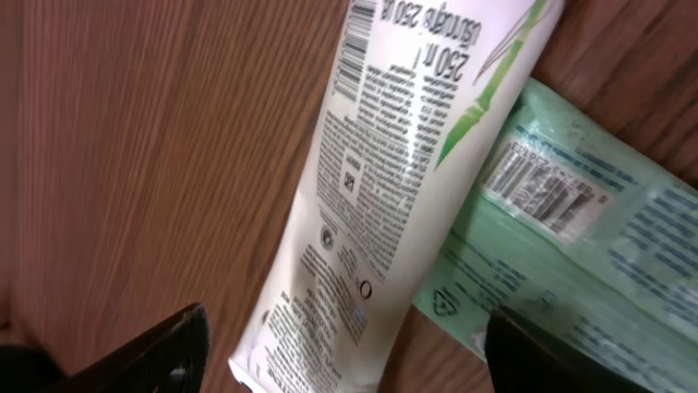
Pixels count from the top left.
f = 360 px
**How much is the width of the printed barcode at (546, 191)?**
1.6 cm.

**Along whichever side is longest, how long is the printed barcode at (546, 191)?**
2.7 cm.

